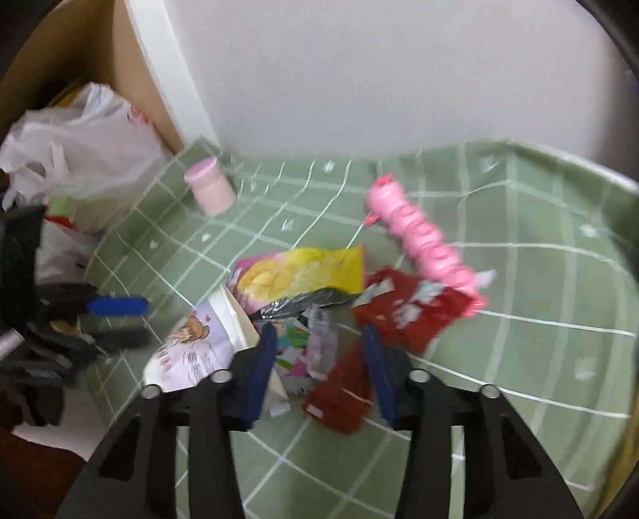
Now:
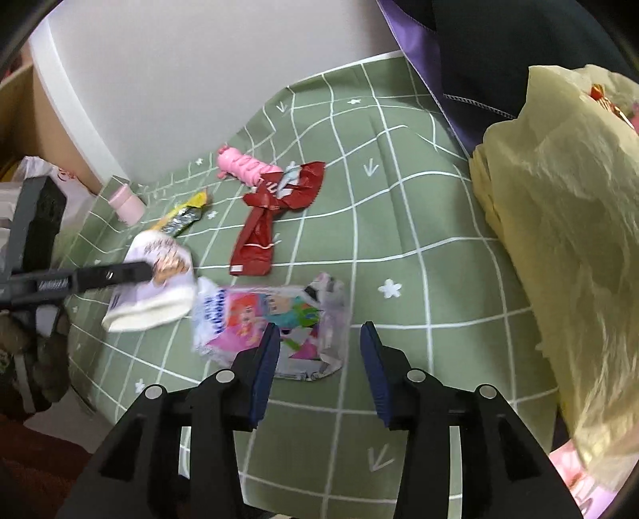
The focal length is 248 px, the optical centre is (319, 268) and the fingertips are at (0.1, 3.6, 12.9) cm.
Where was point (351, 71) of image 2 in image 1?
[595, 179]
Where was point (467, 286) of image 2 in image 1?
out of view
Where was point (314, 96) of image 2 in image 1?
[538, 180]
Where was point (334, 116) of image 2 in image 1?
[571, 250]
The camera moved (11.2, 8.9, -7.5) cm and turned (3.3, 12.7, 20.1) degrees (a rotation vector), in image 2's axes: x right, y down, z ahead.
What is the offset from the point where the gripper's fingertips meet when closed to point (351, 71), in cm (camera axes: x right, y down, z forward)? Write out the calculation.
Match in image 1: (595, 179)
Lens distortion: too large to triangulate
Depth ≈ 20.3 cm
Right of the camera ≈ 3.5 cm
Down from the camera ≈ -21.4 cm
From the fingertips = (right, down, depth) - fingertips = (3.5, -21.4, 20.3) - (0.1, 3.6, 12.9) = (3.4, -25.0, 7.4) cm
Would closing now pinch that exact spot? no
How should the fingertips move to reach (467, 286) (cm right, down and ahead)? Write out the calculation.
Match in image 1: out of view, so can't triangulate
Depth ≈ 12.4 cm
Right of the camera ≈ 8.6 cm
Down from the camera ≈ 1.0 cm
From the fingertips = (right, down, depth) - fingertips = (8.6, 1.0, 12.4) - (0.1, 3.6, 12.9) = (8.5, -2.6, -0.5) cm
Would closing now pinch that exact spot? no
